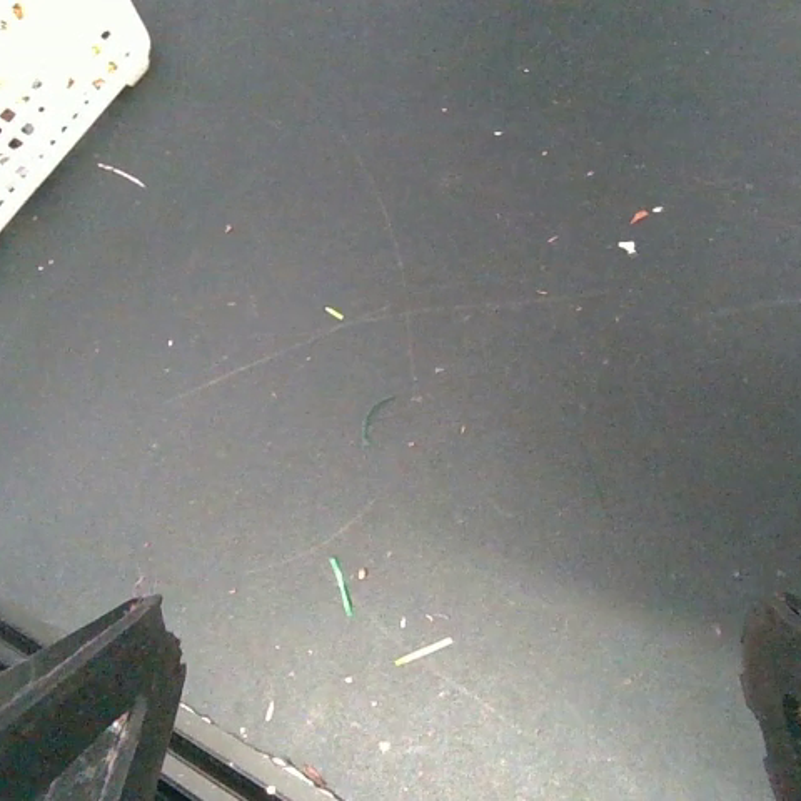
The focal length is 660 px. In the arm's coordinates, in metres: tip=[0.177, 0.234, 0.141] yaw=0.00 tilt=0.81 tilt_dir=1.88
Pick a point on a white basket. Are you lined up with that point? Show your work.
White basket: pixel (17, 79)
Going straight down, the gripper lands at: (583, 618)
Gap right in the picture ≈ -0.253 m
Gap up in the picture ≈ 0.251 m
Picture right, in the arm's axes = (cos(yaw), sin(yaw)) = (cos(0.00), sin(0.00)) = (1.000, 0.000)
Picture up, in the arm's axes = (-sin(yaw), cos(yaw)) = (0.000, 1.000)
Move = gap right · picture right + gap up · picture up = -0.253 · (1.000, 0.000) + 0.251 · (0.000, 1.000) = (-0.253, 0.251) m
New position = tip + move = (0.177, 0.234) + (-0.253, 0.251) = (-0.076, 0.485) m
Length of the move = √((-0.253)² + 0.251²) = 0.356 m
Lined up (within 0.02 m)? 0.356 ≥ 0.02, so no
